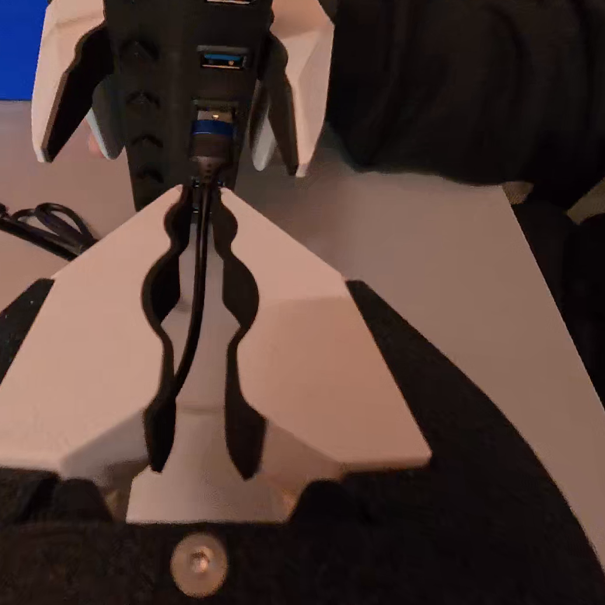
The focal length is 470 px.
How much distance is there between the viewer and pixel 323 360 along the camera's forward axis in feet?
0.273

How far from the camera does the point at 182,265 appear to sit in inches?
11.15

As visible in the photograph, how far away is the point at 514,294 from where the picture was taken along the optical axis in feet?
1.043

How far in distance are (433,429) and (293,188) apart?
10.30 inches

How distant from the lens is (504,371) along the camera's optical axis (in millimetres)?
299

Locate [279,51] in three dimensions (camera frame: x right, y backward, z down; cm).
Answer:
(-0.8, -13.2, -7.5)

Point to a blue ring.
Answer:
(212, 133)

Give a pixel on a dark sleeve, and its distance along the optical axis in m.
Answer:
[523,70], 0.297 m

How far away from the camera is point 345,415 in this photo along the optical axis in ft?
0.249

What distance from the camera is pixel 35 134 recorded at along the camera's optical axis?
0.104m

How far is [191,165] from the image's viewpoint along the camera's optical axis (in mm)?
160

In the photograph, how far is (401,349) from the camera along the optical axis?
0.089 meters

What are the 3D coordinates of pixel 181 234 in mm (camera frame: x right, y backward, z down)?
(-32, -116, -18)
